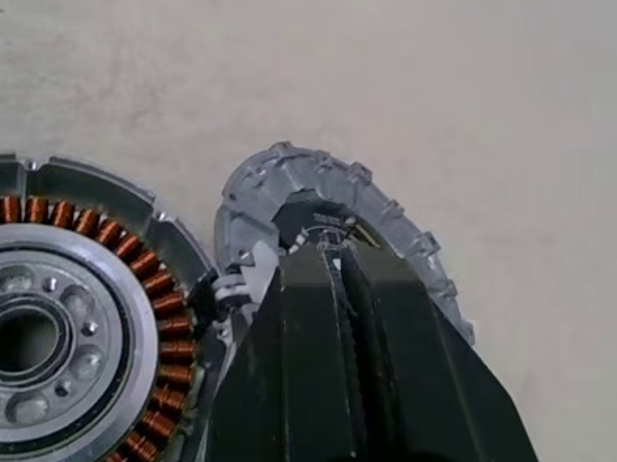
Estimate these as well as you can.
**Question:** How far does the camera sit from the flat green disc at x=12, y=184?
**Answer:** I can't spot any flat green disc.

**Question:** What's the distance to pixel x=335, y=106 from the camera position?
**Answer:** Approximately 246 millimetres.

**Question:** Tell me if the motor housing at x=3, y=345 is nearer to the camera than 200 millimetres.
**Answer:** Yes.

